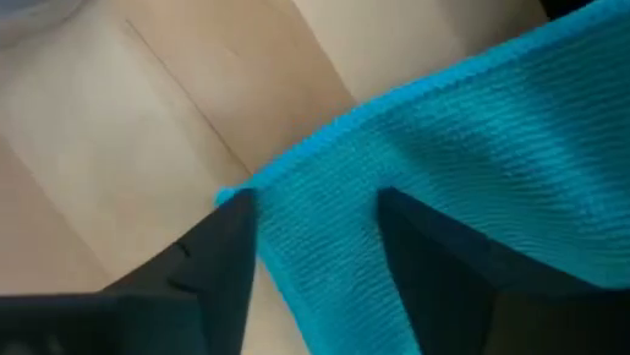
How far do the fingertips need to slide left or right to match up with the teal towel at x=530, y=140? 51 mm to the right
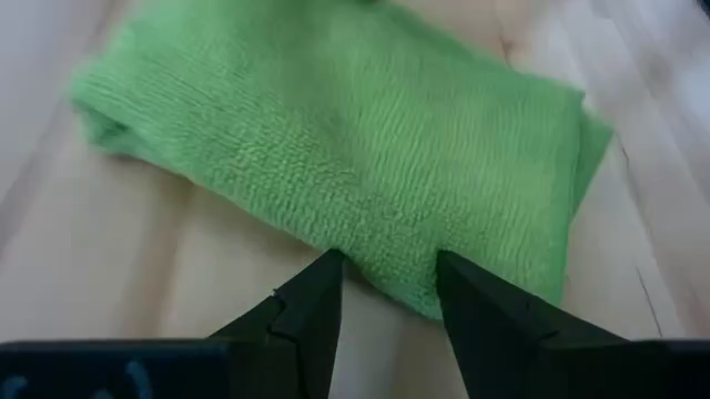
How far do the fingertips need to slide left or right to match up with the green cloth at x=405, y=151? 5 mm to the right
